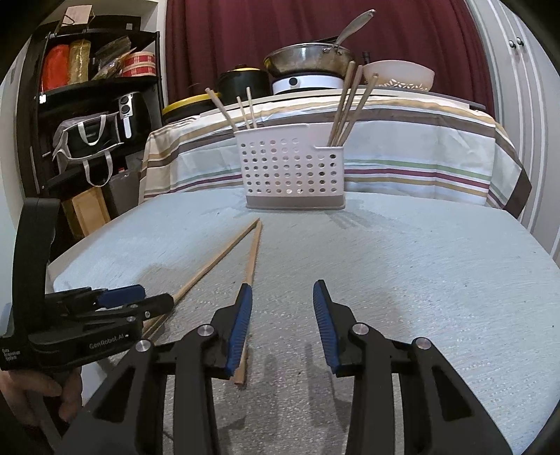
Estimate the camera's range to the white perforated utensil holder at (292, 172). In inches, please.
Its depth is about 13.4 inches.
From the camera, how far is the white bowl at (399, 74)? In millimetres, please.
Roughly 378 millimetres.
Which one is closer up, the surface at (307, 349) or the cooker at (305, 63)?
The surface at (307, 349), by the look of it.
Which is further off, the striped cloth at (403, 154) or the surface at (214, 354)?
The striped cloth at (403, 154), I'd say.
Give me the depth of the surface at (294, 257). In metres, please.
Maybe 0.241 metres.
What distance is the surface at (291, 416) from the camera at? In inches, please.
About 3.7 inches.
